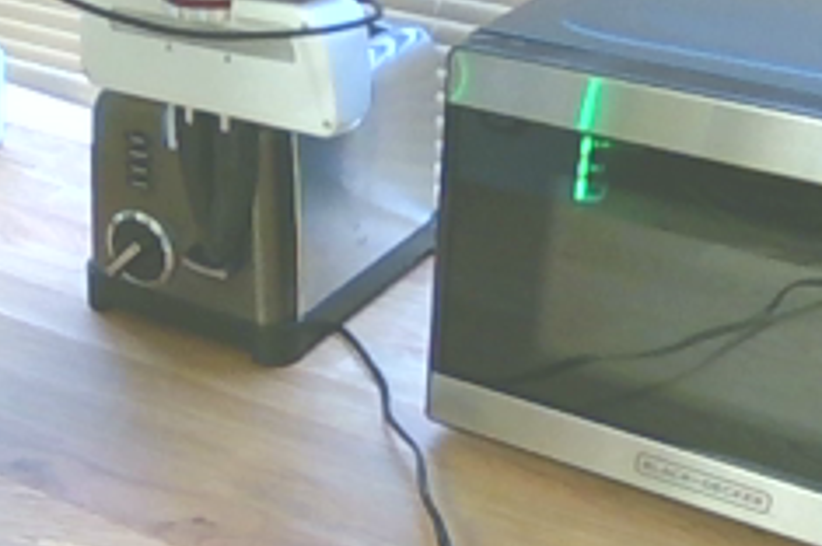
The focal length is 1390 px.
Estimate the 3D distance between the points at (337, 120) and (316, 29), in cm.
5.1
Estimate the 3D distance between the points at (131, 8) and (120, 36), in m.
0.019
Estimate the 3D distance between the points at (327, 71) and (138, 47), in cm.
14.4
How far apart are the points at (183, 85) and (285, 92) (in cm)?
7.6
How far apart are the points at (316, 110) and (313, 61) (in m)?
0.027
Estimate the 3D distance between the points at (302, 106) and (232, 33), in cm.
6.2
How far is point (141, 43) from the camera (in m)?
0.833
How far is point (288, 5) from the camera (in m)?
0.745
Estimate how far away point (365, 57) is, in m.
0.765
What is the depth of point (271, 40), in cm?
77.5
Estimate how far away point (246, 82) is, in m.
0.793
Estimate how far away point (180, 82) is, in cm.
82.4
